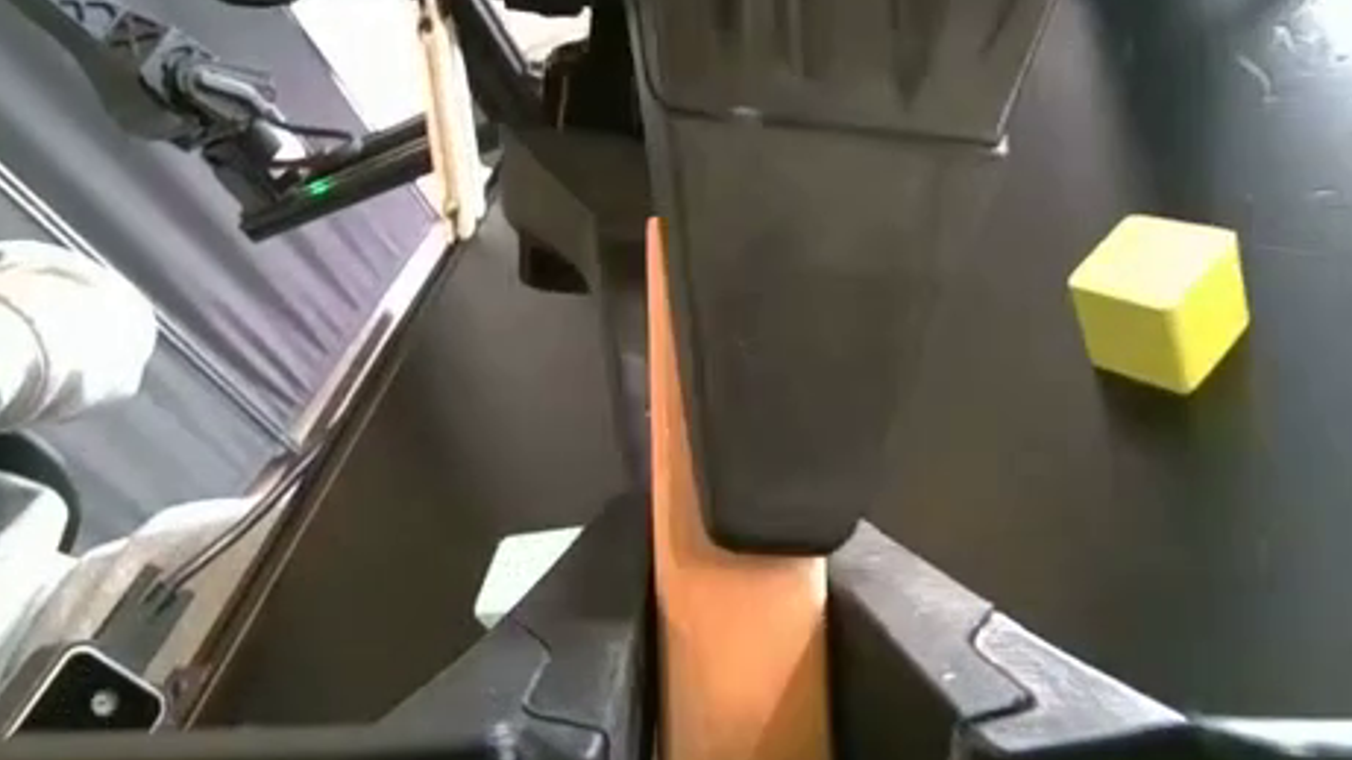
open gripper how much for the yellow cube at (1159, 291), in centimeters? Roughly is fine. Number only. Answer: 5
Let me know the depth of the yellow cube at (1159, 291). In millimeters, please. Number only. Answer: 232
